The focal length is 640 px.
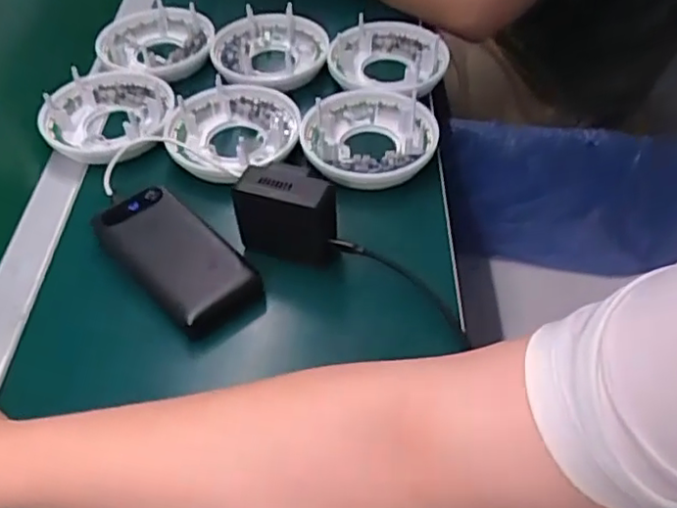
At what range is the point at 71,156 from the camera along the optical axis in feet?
2.062

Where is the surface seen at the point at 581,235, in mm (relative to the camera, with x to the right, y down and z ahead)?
(366, -28, 957)

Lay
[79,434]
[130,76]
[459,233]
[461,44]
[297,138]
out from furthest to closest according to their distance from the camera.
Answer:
[459,233] → [461,44] → [130,76] → [297,138] → [79,434]

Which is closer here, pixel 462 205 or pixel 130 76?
pixel 130 76

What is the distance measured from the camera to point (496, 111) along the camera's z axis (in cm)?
90.3

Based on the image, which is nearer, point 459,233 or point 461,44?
point 461,44

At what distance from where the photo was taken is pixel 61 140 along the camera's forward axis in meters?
0.646

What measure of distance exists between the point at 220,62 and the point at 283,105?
0.375ft

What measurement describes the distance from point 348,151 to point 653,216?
21.60 inches

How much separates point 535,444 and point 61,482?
0.882 ft

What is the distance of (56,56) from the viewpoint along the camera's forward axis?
44.15 inches

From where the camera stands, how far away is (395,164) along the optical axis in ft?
1.937

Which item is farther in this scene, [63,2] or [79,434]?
[63,2]

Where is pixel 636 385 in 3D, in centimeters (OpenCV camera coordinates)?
(12.8, 5.6, 27.2)

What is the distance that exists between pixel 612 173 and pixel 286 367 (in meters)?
0.570

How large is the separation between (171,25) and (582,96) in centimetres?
57.7

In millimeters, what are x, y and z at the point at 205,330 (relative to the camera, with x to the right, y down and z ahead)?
(-101, 58, 489)

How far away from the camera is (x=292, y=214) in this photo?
50.0 cm

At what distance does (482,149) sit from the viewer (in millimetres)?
865

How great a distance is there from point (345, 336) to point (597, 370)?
0.278m

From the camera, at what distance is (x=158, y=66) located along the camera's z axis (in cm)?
68.8

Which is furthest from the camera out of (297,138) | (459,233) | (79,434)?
(459,233)

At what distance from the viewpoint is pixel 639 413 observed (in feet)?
0.893
